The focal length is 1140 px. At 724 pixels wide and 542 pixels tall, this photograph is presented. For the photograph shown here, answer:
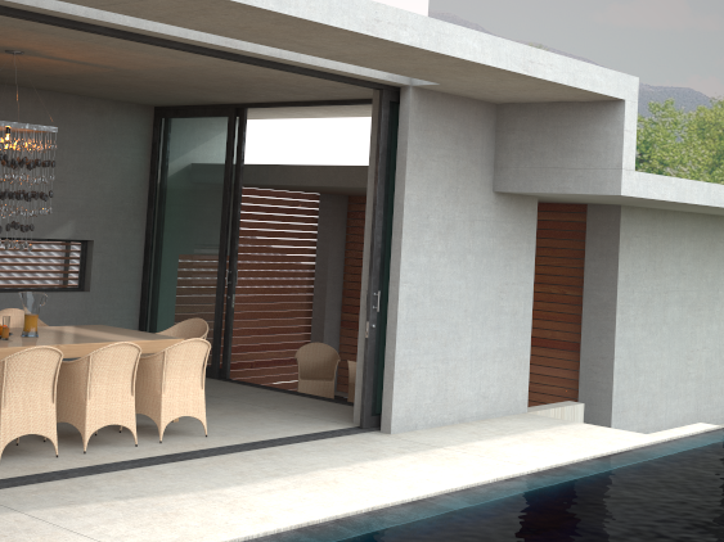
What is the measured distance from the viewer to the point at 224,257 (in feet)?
44.2

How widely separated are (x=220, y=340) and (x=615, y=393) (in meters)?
4.80

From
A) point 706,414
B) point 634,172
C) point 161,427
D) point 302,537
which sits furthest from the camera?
point 706,414

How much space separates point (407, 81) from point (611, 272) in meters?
4.60

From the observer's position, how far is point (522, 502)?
8391 mm

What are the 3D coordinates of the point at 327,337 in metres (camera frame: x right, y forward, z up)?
(-0.51, 17.11, -0.97)

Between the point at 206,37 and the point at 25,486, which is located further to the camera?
the point at 206,37

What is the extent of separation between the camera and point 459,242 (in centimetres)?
1138

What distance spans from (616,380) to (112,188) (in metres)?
6.59

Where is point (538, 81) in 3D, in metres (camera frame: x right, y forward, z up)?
(1.54, 9.80, 1.66)

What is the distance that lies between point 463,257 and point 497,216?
0.70m

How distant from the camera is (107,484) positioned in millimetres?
8273

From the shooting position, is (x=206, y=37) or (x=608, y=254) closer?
(x=206, y=37)

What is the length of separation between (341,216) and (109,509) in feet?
32.5

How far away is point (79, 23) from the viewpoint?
8.11m

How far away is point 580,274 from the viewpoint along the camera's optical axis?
14.5 meters

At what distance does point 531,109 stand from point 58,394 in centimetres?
532

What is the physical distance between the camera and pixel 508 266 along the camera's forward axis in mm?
12048

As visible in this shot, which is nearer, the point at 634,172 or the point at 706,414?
the point at 634,172

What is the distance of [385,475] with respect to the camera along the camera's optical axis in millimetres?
9018

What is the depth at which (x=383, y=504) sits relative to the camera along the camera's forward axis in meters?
8.12

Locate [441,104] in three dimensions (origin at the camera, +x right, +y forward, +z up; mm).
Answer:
(780, 11009, 1629)

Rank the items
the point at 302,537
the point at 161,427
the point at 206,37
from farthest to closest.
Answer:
the point at 161,427, the point at 206,37, the point at 302,537
